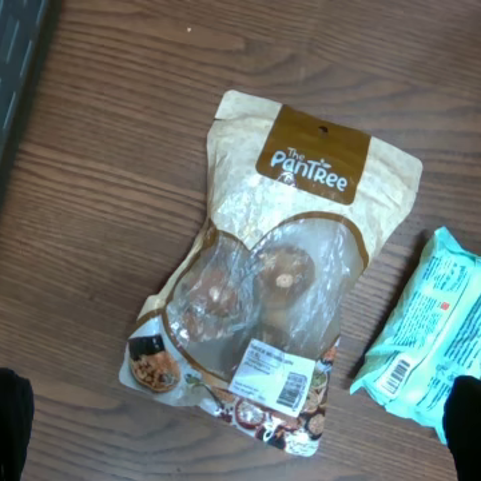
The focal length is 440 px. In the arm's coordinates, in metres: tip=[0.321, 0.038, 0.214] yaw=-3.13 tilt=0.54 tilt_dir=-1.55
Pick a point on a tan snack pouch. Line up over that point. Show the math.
Tan snack pouch: pixel (230, 346)
Spot straight below the gripper: (232, 317)
Gap right in the image ≈ -0.001 m
Gap up in the image ≈ -0.019 m
Image right, in the arm's axes = (cos(yaw), sin(yaw)) = (cos(-3.13), sin(-3.13)) = (-1.000, -0.012)
Image up, in the arm's axes = (-sin(yaw), cos(yaw)) = (0.012, -1.000)
Move = gap right · image right + gap up · image up = -0.001 · (-1.000, -0.012) + (-0.019) · (0.012, -1.000) = (0.001, 0.019) m
Target = tip + move = (0.321, 0.038) + (0.001, 0.019) = (0.322, 0.057) m
Length of the move = √(0.001² + 0.019²) = 0.019 m
Lined up before the move (within 0.02 m)? 0.019 < 0.02, so yes
